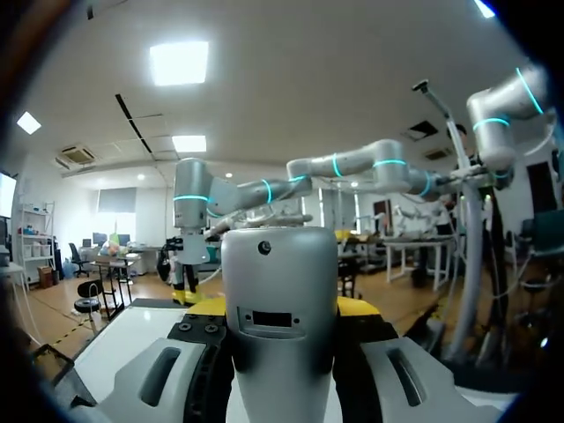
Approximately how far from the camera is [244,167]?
13.211 ft

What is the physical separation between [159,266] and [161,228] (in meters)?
1.247

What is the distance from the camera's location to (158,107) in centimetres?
165.6

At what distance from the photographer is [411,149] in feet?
10.332

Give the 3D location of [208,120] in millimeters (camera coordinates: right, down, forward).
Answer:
(-1130, -1416, 2266)

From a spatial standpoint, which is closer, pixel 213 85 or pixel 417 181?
pixel 417 181

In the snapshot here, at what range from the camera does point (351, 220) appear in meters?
5.051

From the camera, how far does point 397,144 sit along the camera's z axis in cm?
52.4

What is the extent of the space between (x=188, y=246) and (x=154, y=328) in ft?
0.841

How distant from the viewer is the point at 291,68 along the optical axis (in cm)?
146.5

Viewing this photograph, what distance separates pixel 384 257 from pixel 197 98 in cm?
510.1

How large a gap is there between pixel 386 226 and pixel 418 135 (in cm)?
313.6

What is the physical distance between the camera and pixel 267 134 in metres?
2.890

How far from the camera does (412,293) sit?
83.56 inches

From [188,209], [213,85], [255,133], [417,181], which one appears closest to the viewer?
[188,209]

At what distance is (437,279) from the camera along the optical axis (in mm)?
1988

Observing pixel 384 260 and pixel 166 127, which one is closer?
pixel 166 127

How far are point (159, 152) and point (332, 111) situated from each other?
3.186 meters

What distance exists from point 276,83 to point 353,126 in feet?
4.941

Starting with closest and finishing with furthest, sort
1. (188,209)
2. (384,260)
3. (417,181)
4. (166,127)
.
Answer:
(188,209) → (417,181) → (166,127) → (384,260)

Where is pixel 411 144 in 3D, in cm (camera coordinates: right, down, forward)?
(253.7, -149.2, 297.6)

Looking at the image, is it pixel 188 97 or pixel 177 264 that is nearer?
pixel 177 264

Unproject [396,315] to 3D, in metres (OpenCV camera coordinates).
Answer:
(1.231, 1.091, 1.629)
